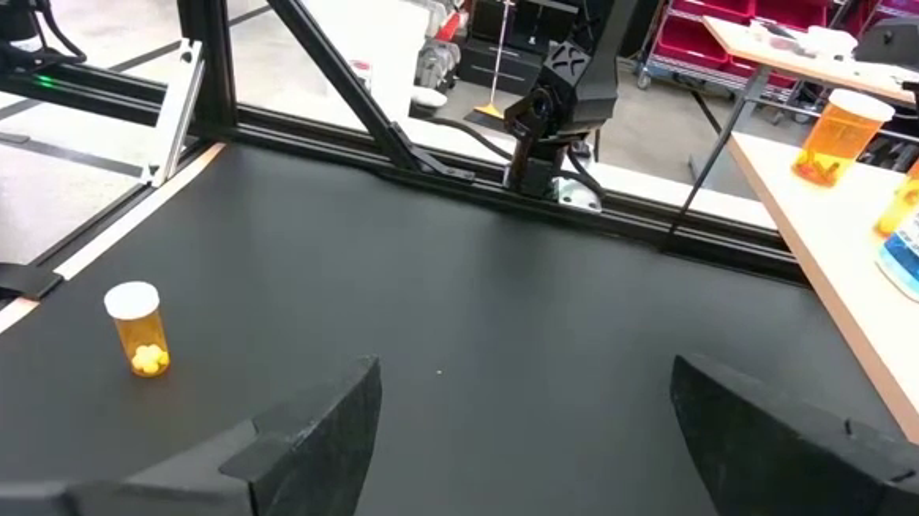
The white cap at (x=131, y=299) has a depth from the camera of 30.0 centimetres.
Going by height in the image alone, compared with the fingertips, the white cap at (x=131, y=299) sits higher.
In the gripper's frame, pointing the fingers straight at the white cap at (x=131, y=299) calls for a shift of 21.6 centimetres left and 5.7 centimetres down.
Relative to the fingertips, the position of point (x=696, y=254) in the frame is higher.
